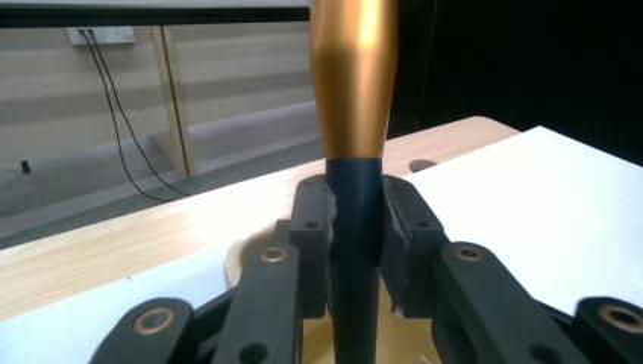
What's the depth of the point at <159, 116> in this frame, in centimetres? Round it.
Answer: 124 centimetres
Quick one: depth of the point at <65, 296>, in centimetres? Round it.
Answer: 24 centimetres
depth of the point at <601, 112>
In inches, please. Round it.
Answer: 34 inches
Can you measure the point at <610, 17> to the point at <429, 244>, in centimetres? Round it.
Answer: 109 centimetres
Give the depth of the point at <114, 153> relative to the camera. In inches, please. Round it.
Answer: 60 inches
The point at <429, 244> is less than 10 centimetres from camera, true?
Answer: yes
